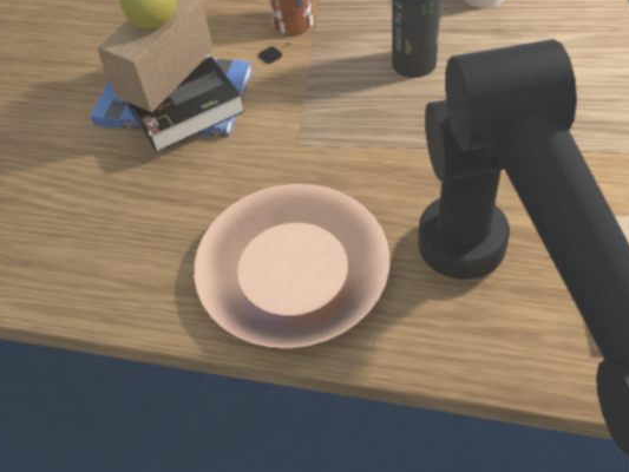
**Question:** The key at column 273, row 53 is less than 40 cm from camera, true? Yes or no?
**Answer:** no

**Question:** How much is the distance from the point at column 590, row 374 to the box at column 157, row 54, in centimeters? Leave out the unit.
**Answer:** 59.1

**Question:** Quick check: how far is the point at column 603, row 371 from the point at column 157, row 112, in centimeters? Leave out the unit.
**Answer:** 59.1

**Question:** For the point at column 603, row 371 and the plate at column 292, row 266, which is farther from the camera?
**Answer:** plate at column 292, row 266

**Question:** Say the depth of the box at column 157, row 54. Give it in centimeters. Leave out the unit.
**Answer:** 88.6

